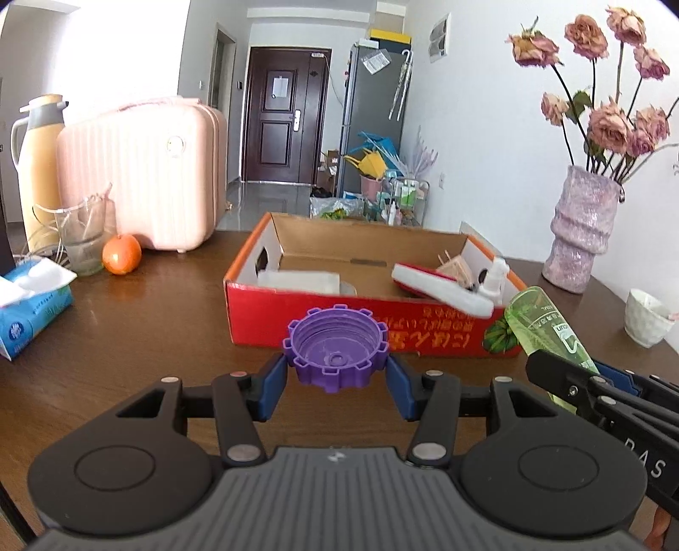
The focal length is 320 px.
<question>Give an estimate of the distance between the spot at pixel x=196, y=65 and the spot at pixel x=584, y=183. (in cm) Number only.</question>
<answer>313.6</answer>
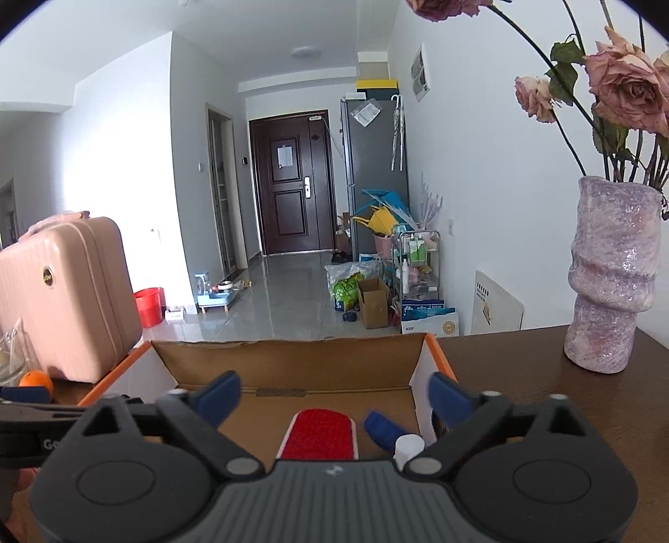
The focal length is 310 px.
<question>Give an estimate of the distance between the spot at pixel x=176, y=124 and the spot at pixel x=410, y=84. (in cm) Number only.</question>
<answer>199.9</answer>
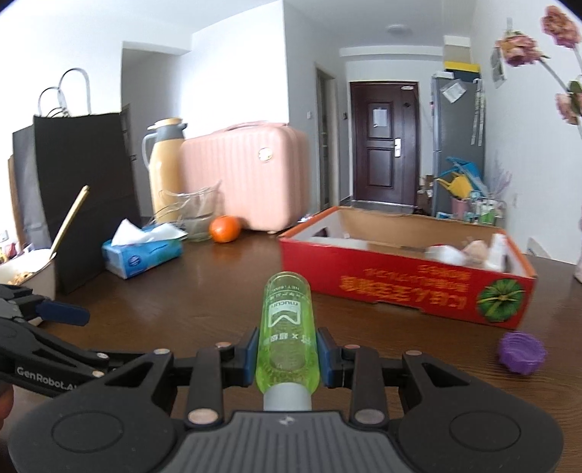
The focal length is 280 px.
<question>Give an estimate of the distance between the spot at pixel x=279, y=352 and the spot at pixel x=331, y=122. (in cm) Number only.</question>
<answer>429.5</answer>
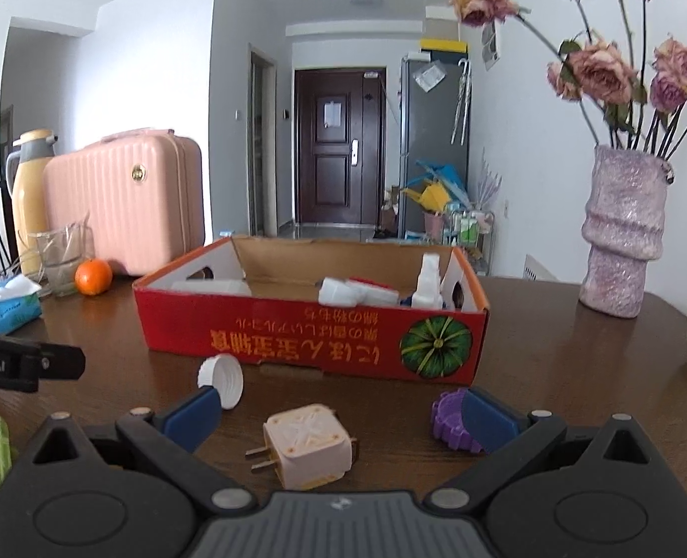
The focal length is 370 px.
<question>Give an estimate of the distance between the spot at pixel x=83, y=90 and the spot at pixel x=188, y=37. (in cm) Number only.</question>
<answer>123.5</answer>
